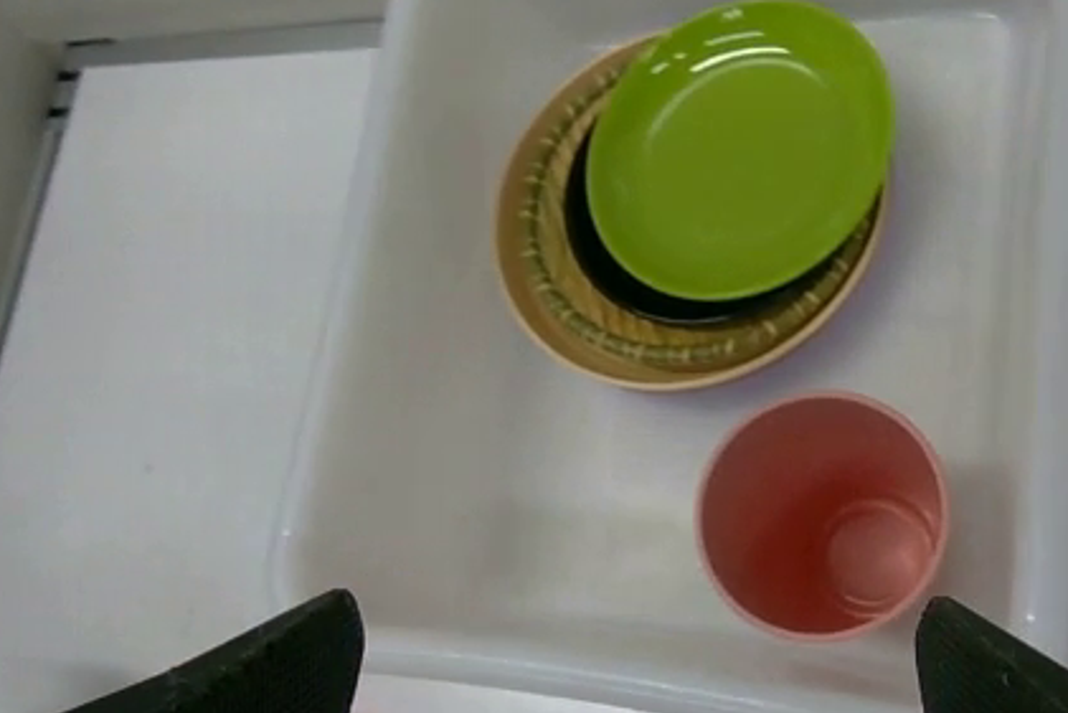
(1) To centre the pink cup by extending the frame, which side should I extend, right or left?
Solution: right
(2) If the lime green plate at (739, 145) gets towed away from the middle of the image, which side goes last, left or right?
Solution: left
